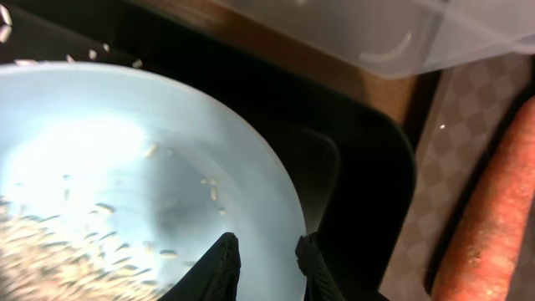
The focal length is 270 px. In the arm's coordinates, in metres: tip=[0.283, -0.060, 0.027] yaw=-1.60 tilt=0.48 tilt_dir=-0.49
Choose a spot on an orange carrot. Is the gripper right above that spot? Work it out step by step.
Orange carrot: at (478, 263)
Where the gripper would land: (255, 227)
Offset right in the image ≈ 0.109 m
Offset up in the image ≈ -0.021 m
Image right, in the arm's axes = (cos(yaw), sin(yaw)) = (cos(-1.60), sin(-1.60)) = (-0.029, -1.000)
Image up, in the arm's axes = (-sin(yaw), cos(yaw)) = (1.000, -0.029)
Move = offset right × image right + offset up × image up = 0.109 × (-0.029, -1.000) + (-0.021) × (1.000, -0.029) = (-0.024, -0.108) m
Goal = tip + move = (0.283, -0.060) + (-0.024, -0.108) = (0.259, -0.168) m
Distance to move = √((-0.024)² + (-0.108)²) = 0.111 m
Lined up (within 0.02 m)? 0.111 ≥ 0.02, so no
